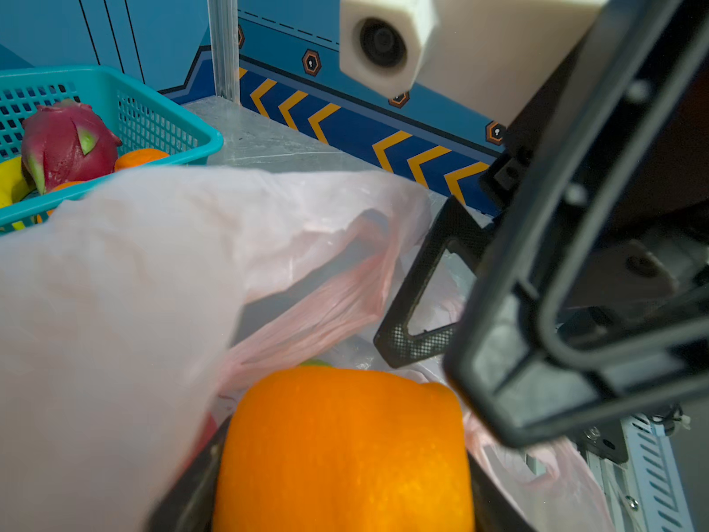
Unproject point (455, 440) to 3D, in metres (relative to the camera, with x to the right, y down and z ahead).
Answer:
(0.024, 0.038, 0.073)

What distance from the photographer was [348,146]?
2.234ft

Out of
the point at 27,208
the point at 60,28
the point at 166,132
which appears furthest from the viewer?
the point at 60,28

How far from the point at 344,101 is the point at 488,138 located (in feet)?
0.98

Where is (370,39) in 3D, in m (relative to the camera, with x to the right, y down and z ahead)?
(0.005, -0.078, 0.108)

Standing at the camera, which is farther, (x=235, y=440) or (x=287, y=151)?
(x=287, y=151)

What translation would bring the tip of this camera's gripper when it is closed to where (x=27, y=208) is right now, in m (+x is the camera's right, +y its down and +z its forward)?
(-0.226, -0.088, 0.101)

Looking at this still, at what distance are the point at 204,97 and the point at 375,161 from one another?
423 millimetres

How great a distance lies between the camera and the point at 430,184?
2.141 feet

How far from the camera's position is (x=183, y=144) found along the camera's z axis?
0.35 metres

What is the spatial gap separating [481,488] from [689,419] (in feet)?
1.46

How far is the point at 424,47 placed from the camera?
103 millimetres

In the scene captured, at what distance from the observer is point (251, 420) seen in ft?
0.23

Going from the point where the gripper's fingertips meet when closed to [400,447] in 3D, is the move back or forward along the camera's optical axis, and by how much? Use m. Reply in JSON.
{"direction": "back", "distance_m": 0.029}

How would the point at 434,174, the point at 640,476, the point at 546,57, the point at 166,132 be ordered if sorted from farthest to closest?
the point at 434,174 → the point at 166,132 → the point at 640,476 → the point at 546,57

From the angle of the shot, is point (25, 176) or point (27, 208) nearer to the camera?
point (27, 208)

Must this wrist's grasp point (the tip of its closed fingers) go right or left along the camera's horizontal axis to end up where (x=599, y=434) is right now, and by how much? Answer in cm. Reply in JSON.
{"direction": "right", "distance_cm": 24.0}

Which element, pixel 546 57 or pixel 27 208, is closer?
pixel 546 57

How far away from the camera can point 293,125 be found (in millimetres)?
708

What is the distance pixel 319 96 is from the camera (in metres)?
0.65

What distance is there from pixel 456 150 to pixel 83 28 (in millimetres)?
654

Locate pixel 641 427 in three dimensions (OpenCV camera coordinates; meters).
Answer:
(0.295, 0.155, 0.332)

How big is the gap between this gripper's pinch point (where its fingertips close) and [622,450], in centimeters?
35.2

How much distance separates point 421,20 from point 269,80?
69.8 centimetres

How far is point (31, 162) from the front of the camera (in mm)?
284

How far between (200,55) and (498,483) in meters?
0.83

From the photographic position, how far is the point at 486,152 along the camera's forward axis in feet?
1.89
